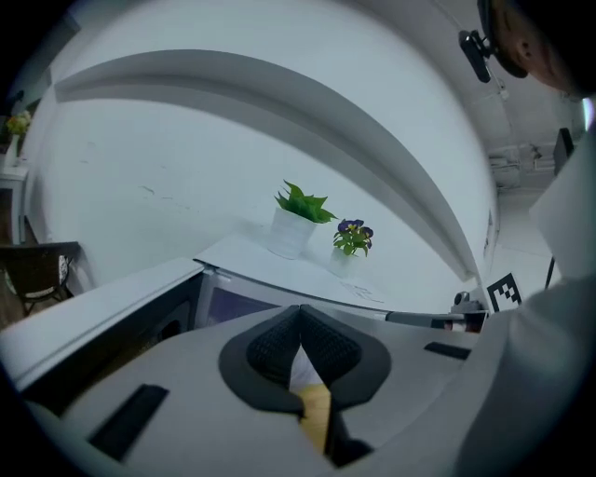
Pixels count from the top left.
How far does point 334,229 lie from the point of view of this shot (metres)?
0.520m

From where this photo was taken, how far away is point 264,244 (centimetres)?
35.0cm

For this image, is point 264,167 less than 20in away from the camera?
yes

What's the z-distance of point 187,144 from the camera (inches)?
14.0in

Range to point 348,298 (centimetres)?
22.3cm

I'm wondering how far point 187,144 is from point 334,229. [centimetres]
61.5cm

